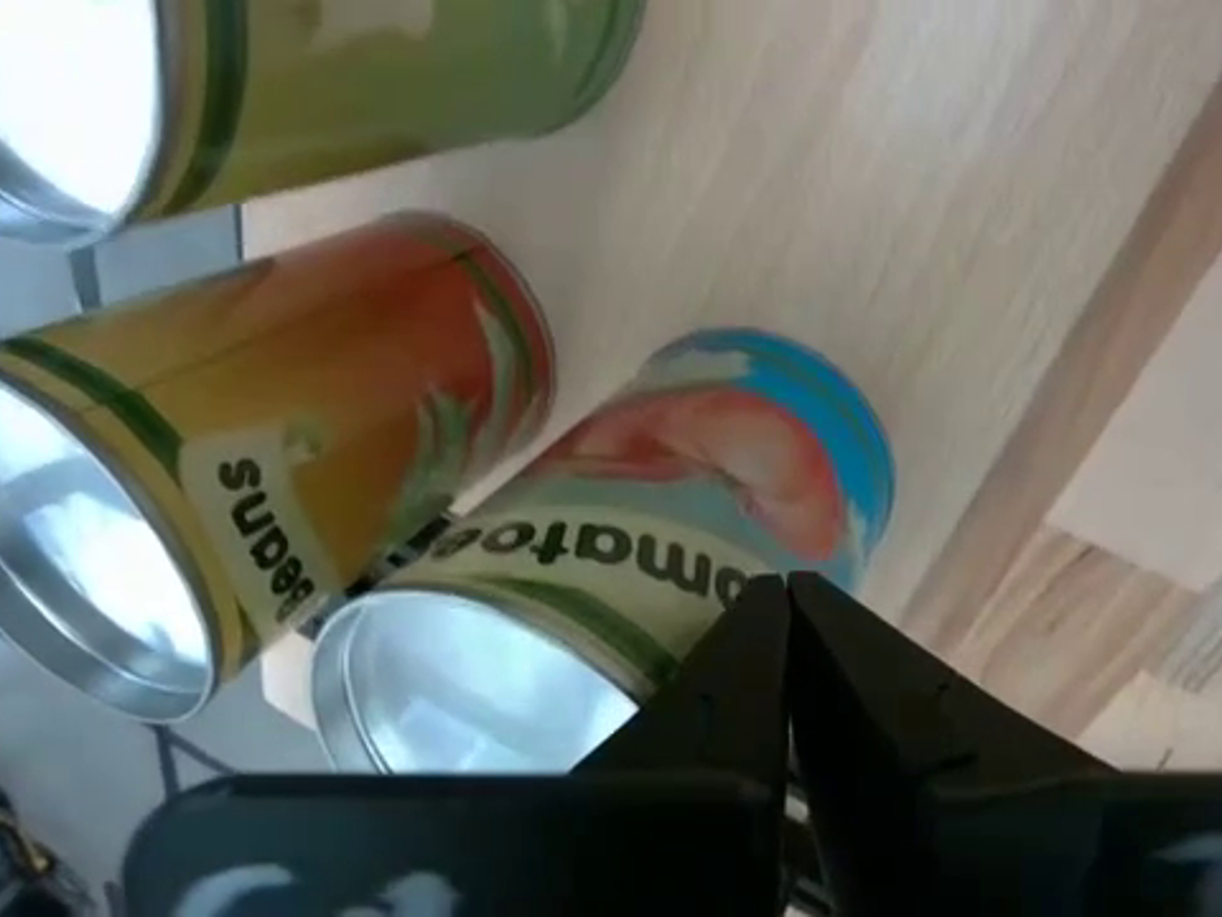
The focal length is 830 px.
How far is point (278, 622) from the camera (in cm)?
13.8
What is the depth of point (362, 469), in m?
0.147
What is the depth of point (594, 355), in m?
0.195
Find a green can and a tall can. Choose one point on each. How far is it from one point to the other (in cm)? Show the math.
Green can: pixel (87, 115), depth ≈ 9.2 cm
Tall can: pixel (171, 459), depth ≈ 11.9 cm
Offset in the image plane ≈ 3.9 cm
Depth offset = 11.9 − 9.2 = 2.7 cm
Distance = √(offset in the image plane² + depth offset²) = √(3.9² + 2.7²) = 4.7 cm
